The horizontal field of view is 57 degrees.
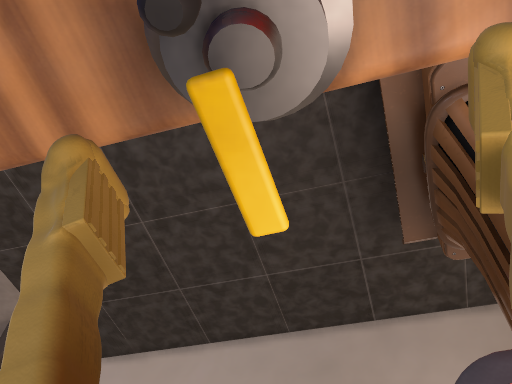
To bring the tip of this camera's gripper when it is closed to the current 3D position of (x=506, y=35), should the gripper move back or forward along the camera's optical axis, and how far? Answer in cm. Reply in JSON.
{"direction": "back", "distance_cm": 2.9}

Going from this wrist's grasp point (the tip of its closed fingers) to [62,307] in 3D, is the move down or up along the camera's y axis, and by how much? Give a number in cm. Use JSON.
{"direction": "down", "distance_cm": 4.1}

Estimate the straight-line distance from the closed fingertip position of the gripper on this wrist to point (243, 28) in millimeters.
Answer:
74

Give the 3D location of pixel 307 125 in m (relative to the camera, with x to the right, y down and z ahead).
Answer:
(0.129, -0.166, 1.184)

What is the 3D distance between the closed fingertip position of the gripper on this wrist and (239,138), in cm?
2.5

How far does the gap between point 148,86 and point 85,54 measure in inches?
1.38

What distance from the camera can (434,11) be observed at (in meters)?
0.223

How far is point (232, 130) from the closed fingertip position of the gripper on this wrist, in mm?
25

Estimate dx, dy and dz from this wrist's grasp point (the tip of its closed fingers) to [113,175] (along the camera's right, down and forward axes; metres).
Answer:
(-0.048, 0.014, 0.005)

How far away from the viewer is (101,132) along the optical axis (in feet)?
0.895

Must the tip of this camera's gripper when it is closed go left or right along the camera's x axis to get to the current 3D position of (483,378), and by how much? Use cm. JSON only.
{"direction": "right", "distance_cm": 2.1}

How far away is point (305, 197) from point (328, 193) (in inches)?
2.53

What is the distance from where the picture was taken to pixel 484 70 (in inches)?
4.16

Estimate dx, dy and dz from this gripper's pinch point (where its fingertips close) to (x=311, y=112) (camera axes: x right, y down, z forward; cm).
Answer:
(13.0, -17.6, 102.7)

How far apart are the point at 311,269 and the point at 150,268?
51.4 cm

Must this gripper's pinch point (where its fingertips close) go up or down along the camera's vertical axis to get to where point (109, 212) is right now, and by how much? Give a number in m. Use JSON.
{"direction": "down", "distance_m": 0.024}

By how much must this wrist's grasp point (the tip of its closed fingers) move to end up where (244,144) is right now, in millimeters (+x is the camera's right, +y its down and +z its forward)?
(-10, 3, 24)

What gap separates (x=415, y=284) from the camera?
59.13 inches

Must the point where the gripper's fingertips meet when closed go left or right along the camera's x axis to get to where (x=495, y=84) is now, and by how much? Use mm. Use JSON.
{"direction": "right", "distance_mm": 45}

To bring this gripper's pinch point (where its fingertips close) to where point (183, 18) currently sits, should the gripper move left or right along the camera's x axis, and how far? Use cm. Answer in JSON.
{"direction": "left", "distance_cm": 2.5}
